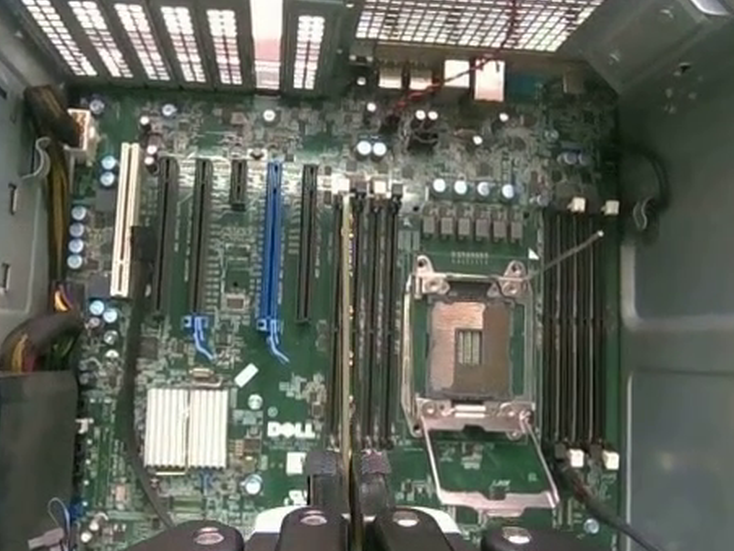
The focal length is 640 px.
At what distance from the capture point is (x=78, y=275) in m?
0.347

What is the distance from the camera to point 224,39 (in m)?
0.306

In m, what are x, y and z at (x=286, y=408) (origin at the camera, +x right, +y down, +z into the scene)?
(-0.046, 0.075, 0.358)

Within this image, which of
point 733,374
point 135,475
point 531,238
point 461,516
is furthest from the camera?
point 531,238

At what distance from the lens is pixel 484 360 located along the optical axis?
37.4 centimetres

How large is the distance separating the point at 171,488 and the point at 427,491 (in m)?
0.143

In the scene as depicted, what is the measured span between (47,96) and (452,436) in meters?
0.277

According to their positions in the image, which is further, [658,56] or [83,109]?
[83,109]

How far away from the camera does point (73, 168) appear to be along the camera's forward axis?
13.84 inches

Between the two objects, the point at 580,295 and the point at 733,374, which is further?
the point at 580,295

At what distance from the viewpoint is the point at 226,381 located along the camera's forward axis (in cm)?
35.4

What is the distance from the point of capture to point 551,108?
39.9cm

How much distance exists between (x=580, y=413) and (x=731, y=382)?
0.095 m

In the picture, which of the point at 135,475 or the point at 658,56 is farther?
the point at 135,475

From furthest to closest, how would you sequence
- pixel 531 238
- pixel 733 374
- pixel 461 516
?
pixel 531 238
pixel 461 516
pixel 733 374

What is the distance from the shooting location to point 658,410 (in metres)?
0.353

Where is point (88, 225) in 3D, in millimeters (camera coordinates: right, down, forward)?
(-158, -29, 351)

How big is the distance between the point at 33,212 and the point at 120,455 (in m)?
0.140

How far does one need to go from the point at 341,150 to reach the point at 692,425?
0.768 ft

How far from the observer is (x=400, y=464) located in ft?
1.193

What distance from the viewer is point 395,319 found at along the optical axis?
0.370 metres

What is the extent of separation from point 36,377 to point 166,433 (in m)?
0.090

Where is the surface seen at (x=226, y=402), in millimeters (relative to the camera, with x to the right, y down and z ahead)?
(-78, 70, 348)
